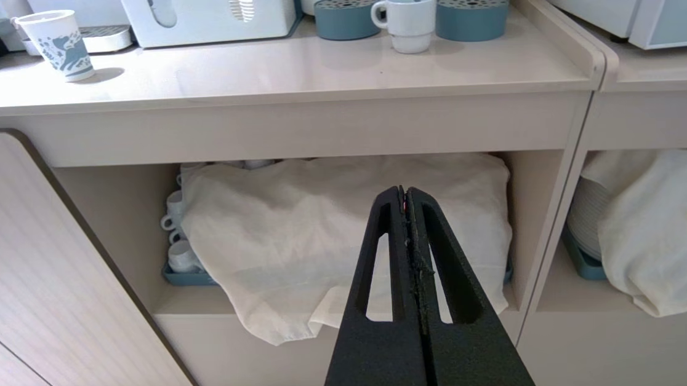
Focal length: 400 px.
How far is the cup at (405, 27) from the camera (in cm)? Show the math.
Physical span: about 8.7 cm
Endpoints: (378, 27), (434, 27)
Span in pixels = 434 - 378 = 56 px
Distance from the camera = focal length * physical span / span in pixels = 400 * 8.7 / 56 = 62.1 cm
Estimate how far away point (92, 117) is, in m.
0.57
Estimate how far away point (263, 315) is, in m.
0.87
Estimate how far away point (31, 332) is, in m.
0.93
